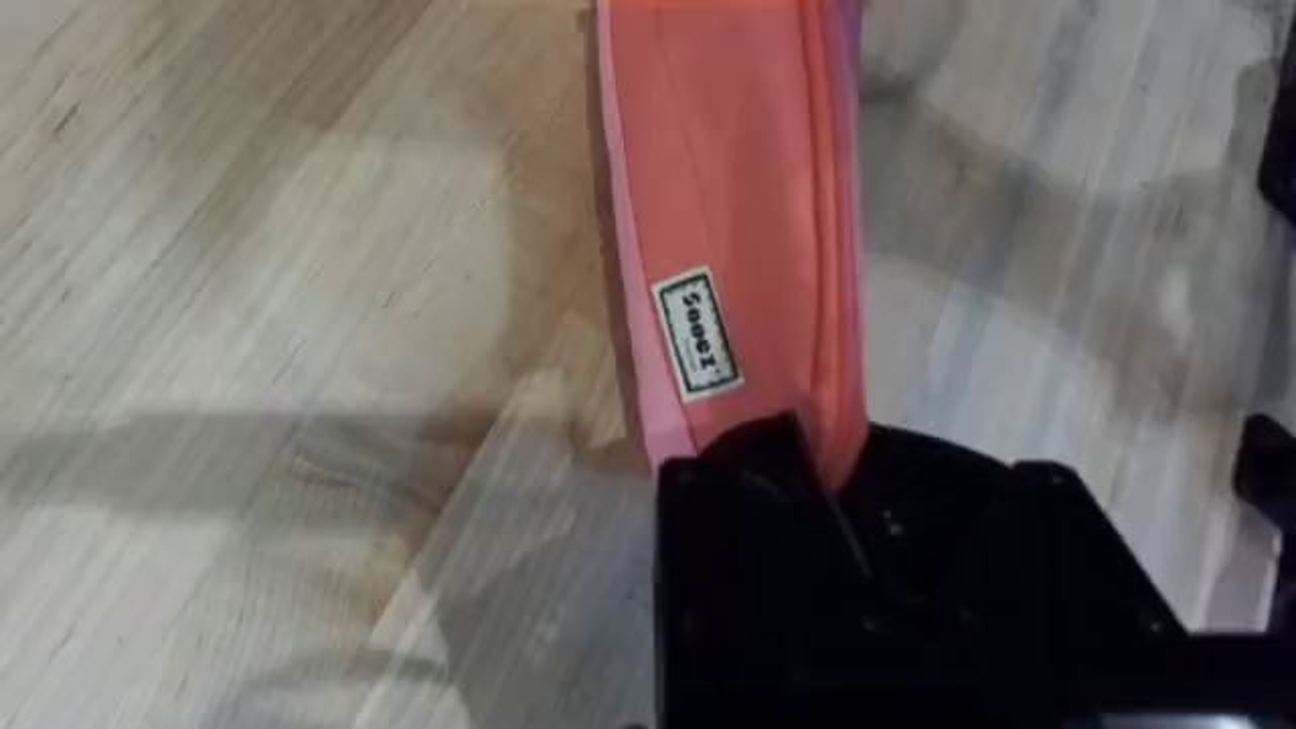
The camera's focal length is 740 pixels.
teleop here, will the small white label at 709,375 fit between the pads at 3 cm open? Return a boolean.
true

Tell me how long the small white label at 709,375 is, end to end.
3.4 cm

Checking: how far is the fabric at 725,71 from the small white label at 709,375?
8.1 cm

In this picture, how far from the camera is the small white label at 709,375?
20.2 cm

